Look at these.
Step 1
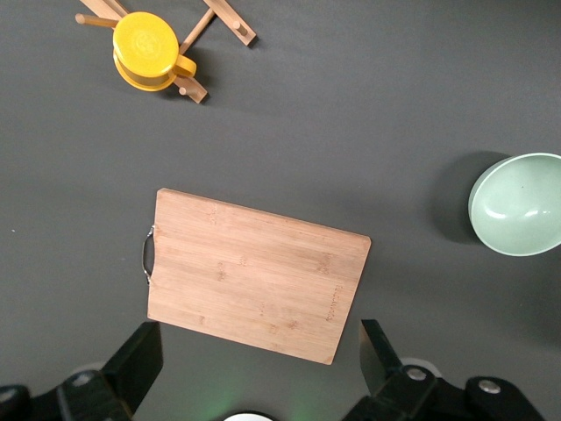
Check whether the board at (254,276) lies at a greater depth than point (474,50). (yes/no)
yes
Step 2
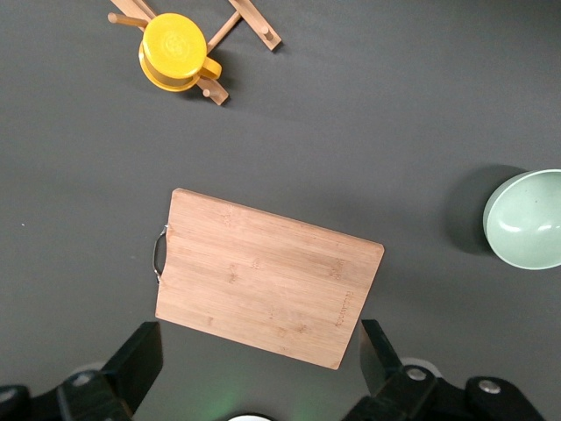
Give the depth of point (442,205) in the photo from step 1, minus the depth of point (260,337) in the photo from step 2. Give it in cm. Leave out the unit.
-9
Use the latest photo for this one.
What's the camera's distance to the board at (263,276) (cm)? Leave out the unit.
54
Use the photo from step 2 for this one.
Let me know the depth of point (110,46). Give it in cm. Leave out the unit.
47
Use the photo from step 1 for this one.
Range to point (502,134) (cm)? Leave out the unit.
45
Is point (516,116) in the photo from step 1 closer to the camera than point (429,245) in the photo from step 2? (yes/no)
yes
